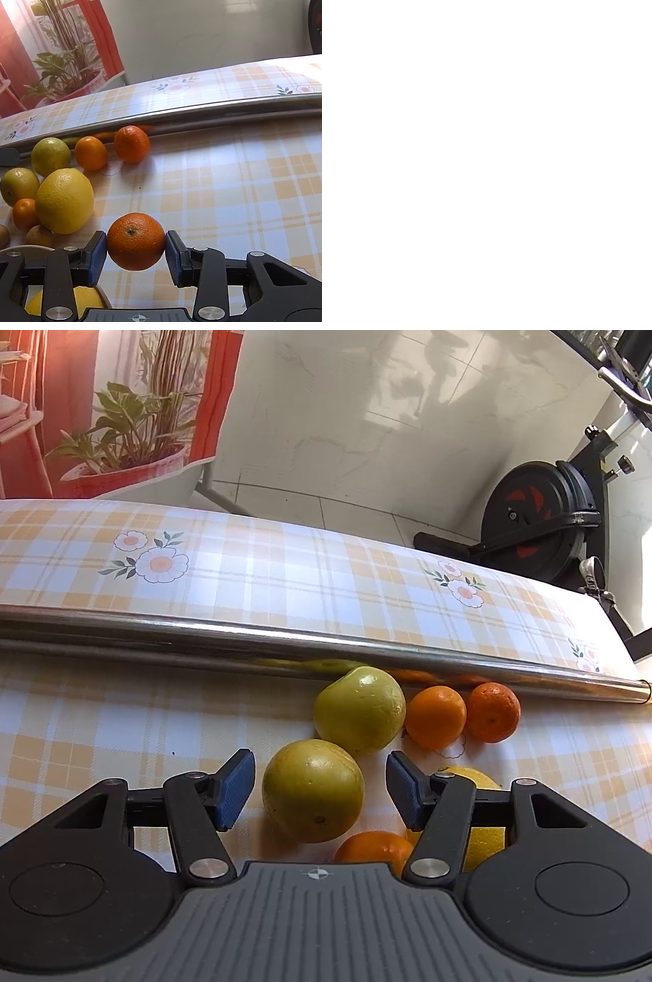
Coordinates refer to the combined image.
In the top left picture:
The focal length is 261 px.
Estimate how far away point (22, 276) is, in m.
0.081
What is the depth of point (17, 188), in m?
0.263
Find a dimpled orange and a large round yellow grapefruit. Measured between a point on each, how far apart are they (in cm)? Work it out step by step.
Dimpled orange: pixel (136, 241), depth ≈ 12.4 cm
Large round yellow grapefruit: pixel (64, 200), depth ≈ 21.6 cm
Offset in the image plane ≈ 6.2 cm
Depth offset = 21.6 - 12.4 = 9.2 cm
Distance = √(offset in the image plane² + depth offset²) = √(6.2² + 9.2²) = 11.1 cm
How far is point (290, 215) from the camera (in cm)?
18.7
